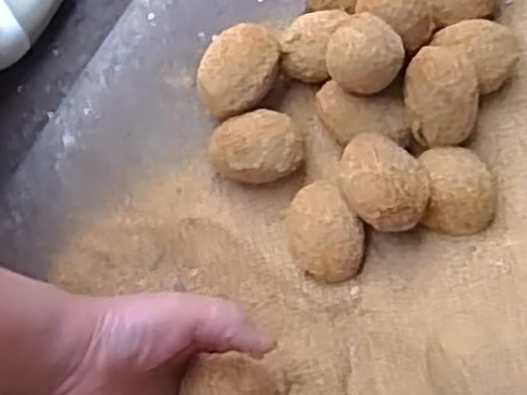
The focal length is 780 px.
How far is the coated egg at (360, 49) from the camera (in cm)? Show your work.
Endpoints: (365, 12), (365, 96)
Actual size ≈ 5.2 cm
Apparent size = 96 − 12 = 84 px
Depth = focal length × actual size / apparent size = 780 × 5.2 / 84 = 48.3 cm
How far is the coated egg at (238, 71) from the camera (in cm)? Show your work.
Endpoints: (238, 23), (238, 114)
Actual size ≈ 6.2 cm
Apparent size = 114 − 23 = 91 px
Depth = focal length × actual size / apparent size = 780 × 6.2 / 91 = 53.1 cm
